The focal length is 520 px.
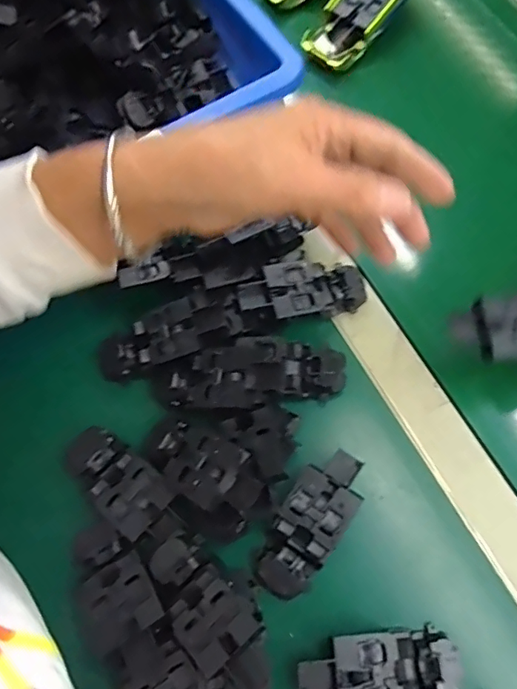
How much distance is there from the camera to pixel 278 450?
335 mm

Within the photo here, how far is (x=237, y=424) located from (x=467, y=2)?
71.3 cm

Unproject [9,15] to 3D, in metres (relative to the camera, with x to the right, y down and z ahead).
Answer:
(-0.203, -0.269, 0.446)

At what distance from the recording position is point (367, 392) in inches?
15.06

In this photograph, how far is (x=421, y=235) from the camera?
11.54 inches

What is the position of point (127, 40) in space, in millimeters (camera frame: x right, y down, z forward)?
(-109, -254, 449)

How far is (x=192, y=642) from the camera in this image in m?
0.309

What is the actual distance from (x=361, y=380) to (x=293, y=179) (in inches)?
7.20

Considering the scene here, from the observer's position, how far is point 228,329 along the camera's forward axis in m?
0.385

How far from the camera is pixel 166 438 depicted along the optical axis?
0.370m

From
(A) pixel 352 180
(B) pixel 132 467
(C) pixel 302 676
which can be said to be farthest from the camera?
(B) pixel 132 467

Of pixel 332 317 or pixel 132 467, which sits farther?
pixel 332 317

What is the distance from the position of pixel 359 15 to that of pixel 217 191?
0.370 metres

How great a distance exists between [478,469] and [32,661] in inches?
11.50

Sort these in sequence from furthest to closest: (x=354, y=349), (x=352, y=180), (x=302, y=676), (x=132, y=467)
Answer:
(x=354, y=349), (x=132, y=467), (x=302, y=676), (x=352, y=180)

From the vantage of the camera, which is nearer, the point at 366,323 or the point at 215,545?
the point at 215,545

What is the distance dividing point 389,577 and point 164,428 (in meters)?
0.187

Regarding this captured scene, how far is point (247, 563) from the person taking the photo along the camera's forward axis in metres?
0.347

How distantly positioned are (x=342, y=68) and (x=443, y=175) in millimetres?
292

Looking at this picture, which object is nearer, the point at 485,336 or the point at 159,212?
the point at 159,212

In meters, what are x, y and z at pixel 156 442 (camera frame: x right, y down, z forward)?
(-0.072, 0.070, 0.372)

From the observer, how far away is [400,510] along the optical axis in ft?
1.174

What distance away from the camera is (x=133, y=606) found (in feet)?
1.072
